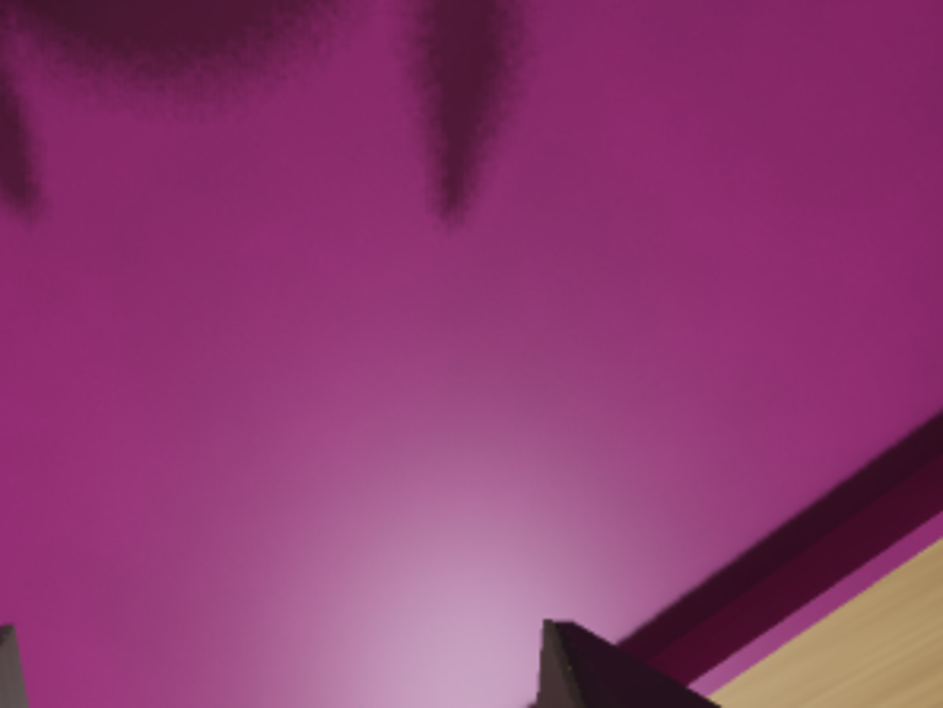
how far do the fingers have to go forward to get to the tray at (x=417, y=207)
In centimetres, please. 7 centimetres
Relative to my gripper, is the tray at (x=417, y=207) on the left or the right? right
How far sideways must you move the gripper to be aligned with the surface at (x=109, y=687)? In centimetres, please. left by 4 centimetres
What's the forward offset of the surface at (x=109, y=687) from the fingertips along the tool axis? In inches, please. 3 inches
